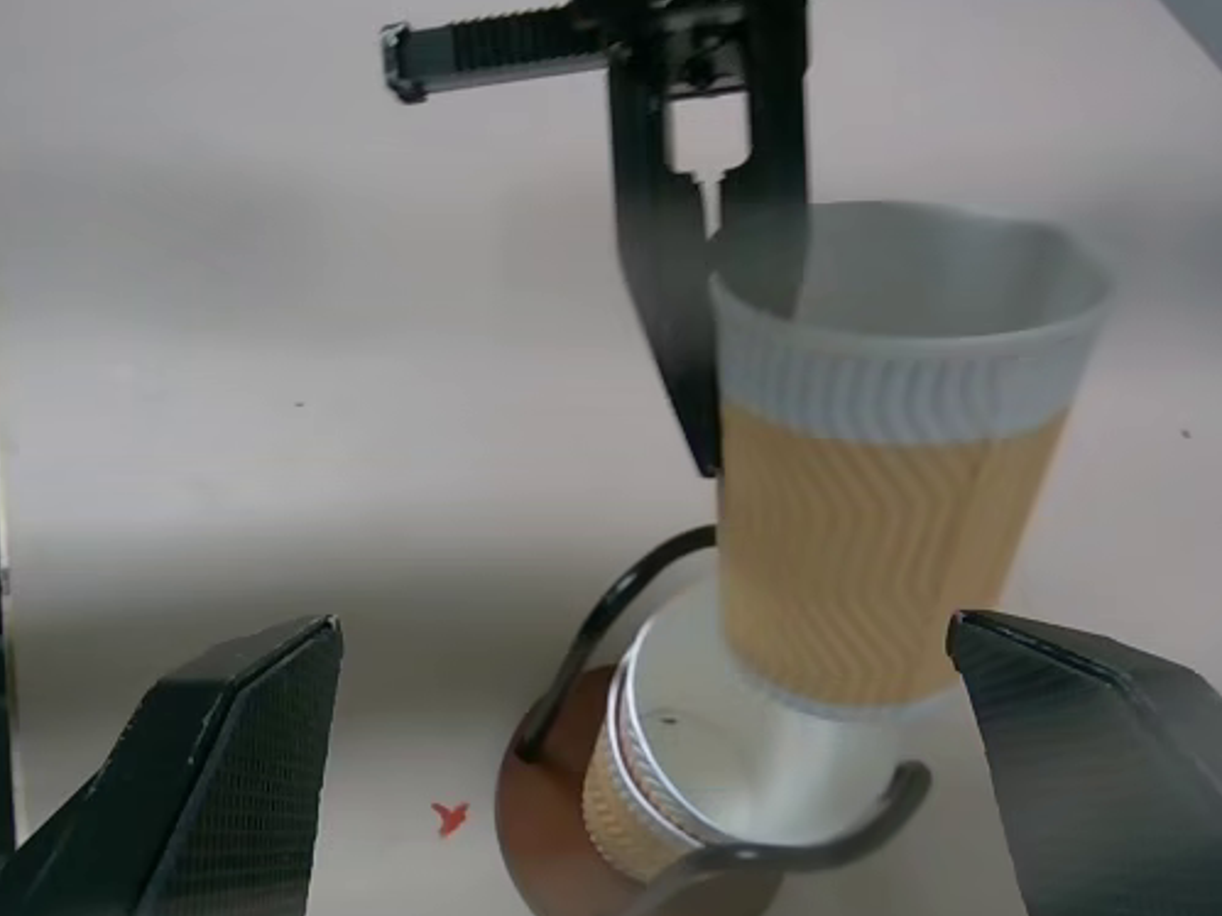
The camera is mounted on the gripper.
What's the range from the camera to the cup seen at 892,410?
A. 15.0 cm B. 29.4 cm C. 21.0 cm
A.
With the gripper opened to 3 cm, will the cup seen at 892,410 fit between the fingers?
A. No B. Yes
A.
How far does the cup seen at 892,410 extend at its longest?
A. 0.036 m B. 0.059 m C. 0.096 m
C.
